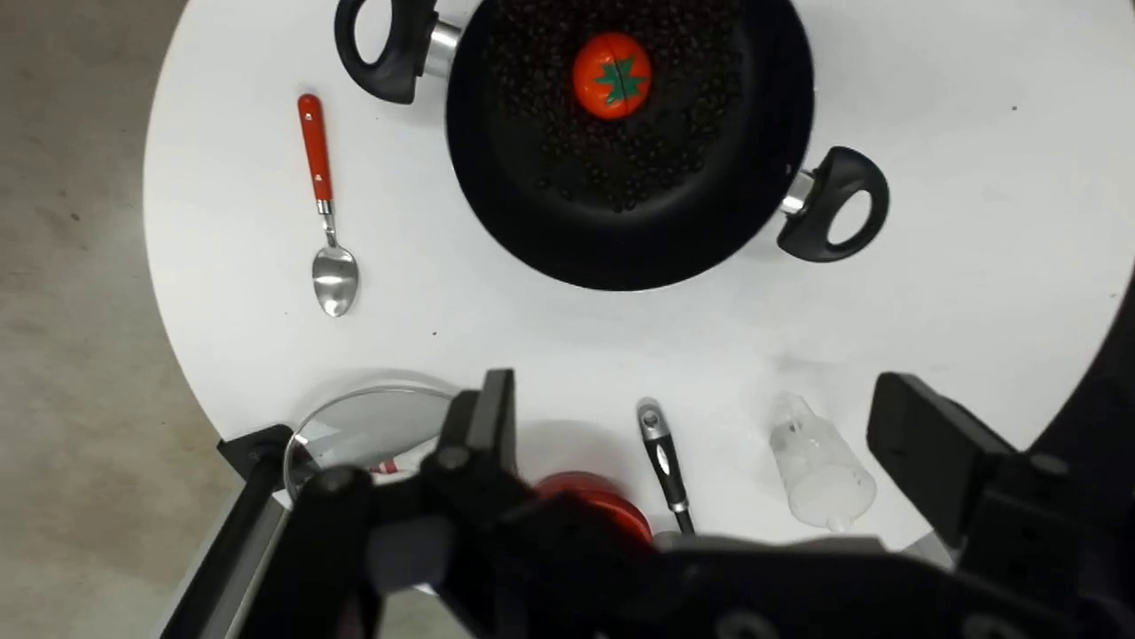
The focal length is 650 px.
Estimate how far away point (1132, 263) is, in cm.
55.0
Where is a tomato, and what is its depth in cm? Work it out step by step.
Location: (613, 74)
Edge pixels: (572, 76), (652, 76)
Apparent size = 652 - 572 = 80 px
Actual size ≈ 5.7 cm
Depth = focal length × actual size / apparent size = 650 × 5.7 / 80 = 46.3 cm
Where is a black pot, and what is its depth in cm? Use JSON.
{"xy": [622, 253], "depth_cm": 51.7}
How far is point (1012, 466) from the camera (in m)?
0.117
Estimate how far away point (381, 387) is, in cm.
65.2
